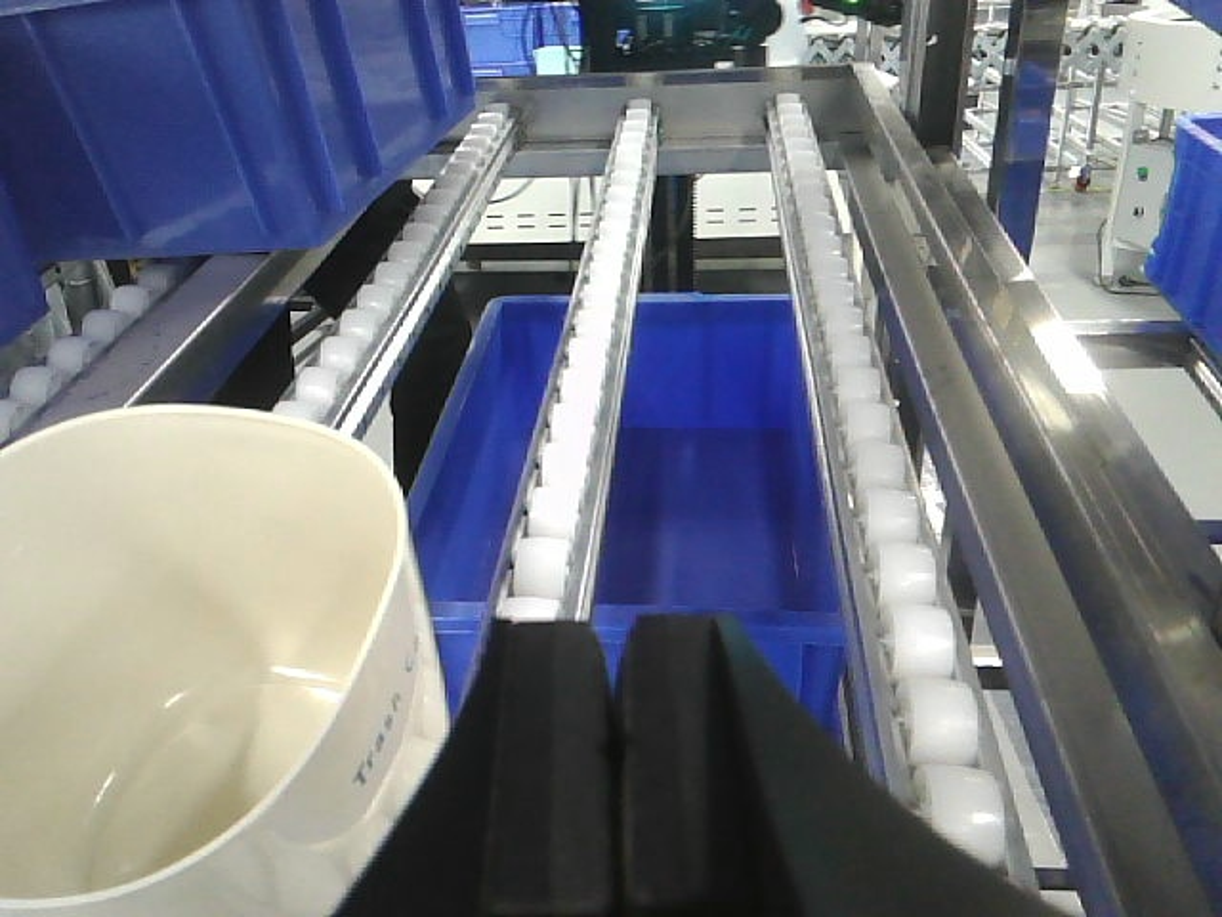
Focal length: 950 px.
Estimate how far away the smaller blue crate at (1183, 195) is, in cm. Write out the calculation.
True size ≈ 18.4 cm
Edge pixels: (1183, 117), (1183, 316)
Size in the image = 316 - 117 = 199 px
Depth = focal length * true size / size in the image = 950 * 18.4 / 199 = 87.8 cm
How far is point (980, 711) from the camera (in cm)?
32.1
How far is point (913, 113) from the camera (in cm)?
80.9
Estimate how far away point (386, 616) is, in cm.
20.3
